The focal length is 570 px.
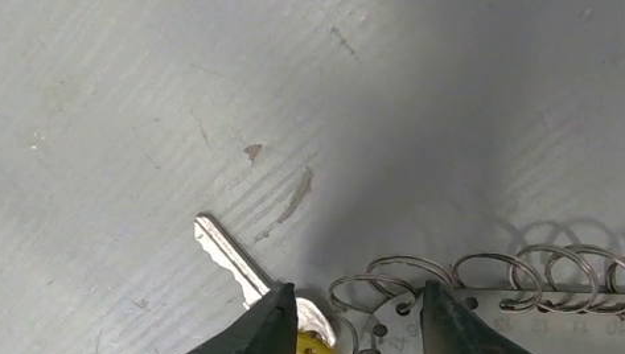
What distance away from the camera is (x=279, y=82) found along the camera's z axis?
0.146 meters

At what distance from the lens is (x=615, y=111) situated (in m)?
0.133

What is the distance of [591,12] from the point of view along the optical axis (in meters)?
0.128

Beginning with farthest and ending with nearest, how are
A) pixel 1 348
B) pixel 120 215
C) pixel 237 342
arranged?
1. pixel 1 348
2. pixel 120 215
3. pixel 237 342

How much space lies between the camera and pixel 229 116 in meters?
0.152

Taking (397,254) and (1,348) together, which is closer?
(397,254)

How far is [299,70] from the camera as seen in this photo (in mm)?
145

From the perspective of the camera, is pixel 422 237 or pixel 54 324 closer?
pixel 422 237

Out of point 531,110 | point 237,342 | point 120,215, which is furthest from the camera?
point 120,215

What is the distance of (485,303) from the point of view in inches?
6.03

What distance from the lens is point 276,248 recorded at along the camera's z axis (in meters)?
0.160

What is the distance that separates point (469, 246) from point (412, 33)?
0.057m

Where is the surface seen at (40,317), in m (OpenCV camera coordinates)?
(-0.085, 0.044, 0.183)

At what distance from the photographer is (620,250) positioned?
5.58 inches

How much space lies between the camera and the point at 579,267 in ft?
0.477

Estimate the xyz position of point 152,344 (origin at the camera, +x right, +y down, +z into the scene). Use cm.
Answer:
(-4.9, 5.2, 17.8)

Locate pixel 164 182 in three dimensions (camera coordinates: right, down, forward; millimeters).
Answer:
(-40, 2, 161)

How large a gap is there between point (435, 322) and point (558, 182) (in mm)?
52

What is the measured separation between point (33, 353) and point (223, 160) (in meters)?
0.096

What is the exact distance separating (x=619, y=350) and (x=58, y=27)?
173 millimetres

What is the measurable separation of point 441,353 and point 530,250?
0.179 feet

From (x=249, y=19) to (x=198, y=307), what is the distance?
84mm

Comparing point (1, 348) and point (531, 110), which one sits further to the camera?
point (1, 348)
